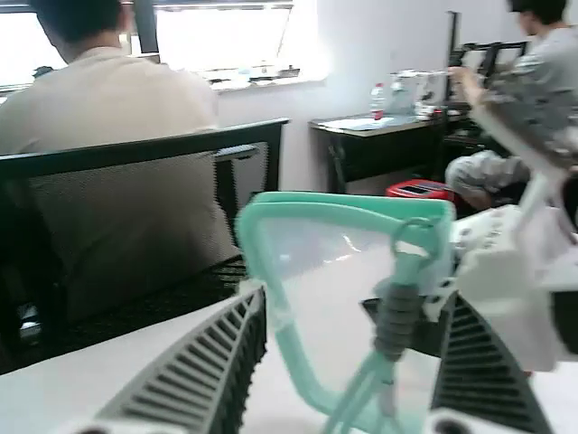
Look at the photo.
- Give me the range from the camera to pixel (69, 372). (in centimetres) Digits only.
= 50.2
- How far away from the viewer does pixel (126, 176) sit in centimetres? Digits only.
= 69.2
- Depth order question: does pixel (91, 51) come after pixel (185, 410) going away from the camera? Reply YES or NO.
= YES
